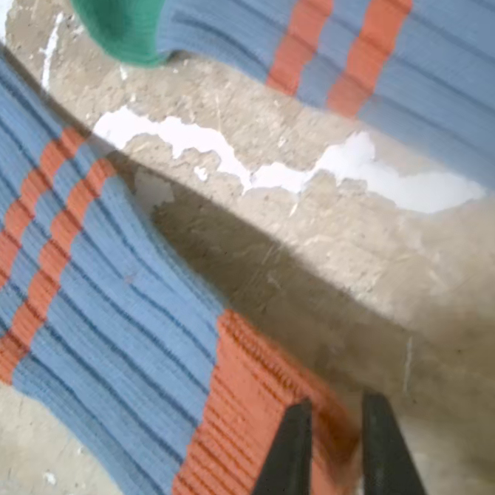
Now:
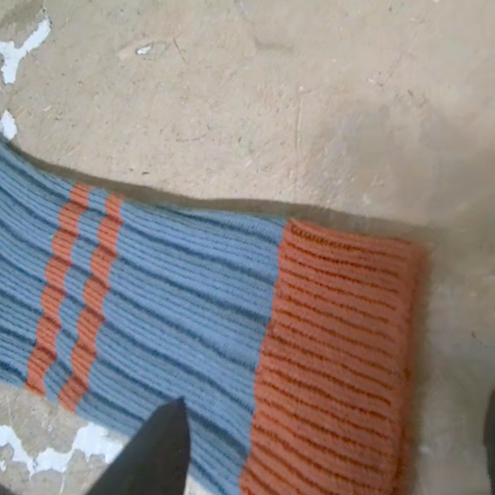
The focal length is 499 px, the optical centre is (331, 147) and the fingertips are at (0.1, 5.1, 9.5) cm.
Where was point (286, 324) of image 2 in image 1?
out of view
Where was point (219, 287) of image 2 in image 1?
out of view
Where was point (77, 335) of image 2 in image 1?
[363, 27]
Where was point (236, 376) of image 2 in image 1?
out of view
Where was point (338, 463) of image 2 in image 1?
out of view
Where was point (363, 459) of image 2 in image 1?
out of view
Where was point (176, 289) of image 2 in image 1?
out of view
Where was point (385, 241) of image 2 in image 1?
out of view
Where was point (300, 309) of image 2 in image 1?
out of view
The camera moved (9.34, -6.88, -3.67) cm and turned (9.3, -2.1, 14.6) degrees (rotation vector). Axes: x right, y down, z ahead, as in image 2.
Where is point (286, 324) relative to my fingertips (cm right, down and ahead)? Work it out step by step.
Match in image 1: out of view, so can't triangulate
Depth by eye ≈ 13.9 cm
Right of the camera ≈ -1.3 cm
Down from the camera ≈ 4.6 cm
Offset = (right, down, depth) - fingertips = (-1.3, 4.6, 13.9) - (0.1, 5.1, 9.5) = (-1.4, -0.5, 4.4) cm
Between the fingers? no
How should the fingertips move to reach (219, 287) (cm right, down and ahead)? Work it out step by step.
Match in image 1: out of view, so can't triangulate
Depth by eye ≈ 14.8 cm
Right of the camera ≈ -3.3 cm
Down from the camera ≈ 3.9 cm
Offset = (right, down, depth) - fingertips = (-3.3, 3.9, 14.8) - (0.1, 5.1, 9.5) = (-3.4, -1.2, 5.3) cm
Between the fingers? no
